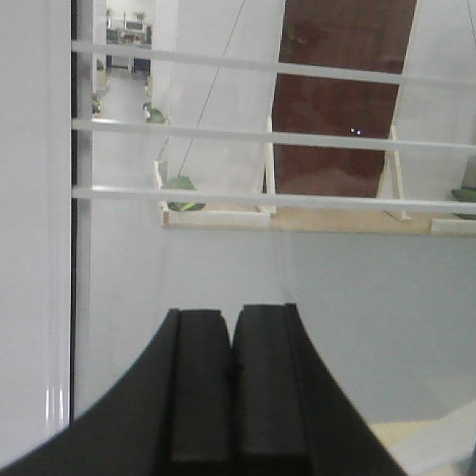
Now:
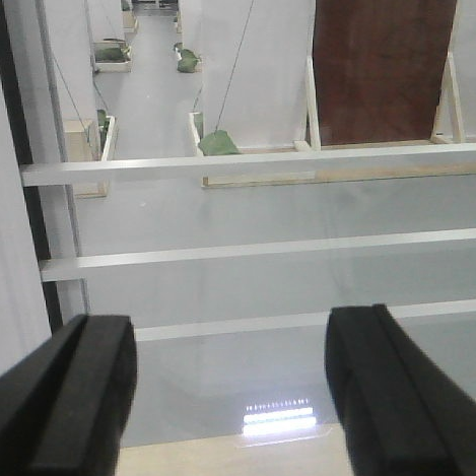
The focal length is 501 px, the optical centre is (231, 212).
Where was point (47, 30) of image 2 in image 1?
out of view
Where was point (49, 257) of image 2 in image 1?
[78, 115]
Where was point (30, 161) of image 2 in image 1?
[77, 40]
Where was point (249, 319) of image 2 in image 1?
[214, 186]
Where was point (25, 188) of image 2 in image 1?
[73, 54]
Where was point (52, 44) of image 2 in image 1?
out of view
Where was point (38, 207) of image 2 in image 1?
[77, 74]
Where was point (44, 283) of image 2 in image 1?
[73, 130]
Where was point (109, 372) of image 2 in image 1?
on the gripper
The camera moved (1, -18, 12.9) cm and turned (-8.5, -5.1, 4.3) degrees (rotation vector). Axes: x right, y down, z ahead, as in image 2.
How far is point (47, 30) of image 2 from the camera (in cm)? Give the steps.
Match in image 1: out of view, so can't triangulate
Depth ~ 28.6 cm
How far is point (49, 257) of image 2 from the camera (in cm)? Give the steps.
Match in image 1: (78, 115)
Lens distortion: small
With the camera's turn undone = (78, 115) rotated by (8.5, 5.1, -4.3) degrees = (111, 49)
Shift in y = 49 - 257 = -208 px
Pixels from centre = 49 - 212 = -163 px
Depth = (focal length * move down - pixels from centre * move ahead) / shift = (501 * (-18) - (-163) * 12.9) / (-208) = (-9018 - (-2102.7)) / (-208) = -6915.3 / (-208) = 33.2 cm
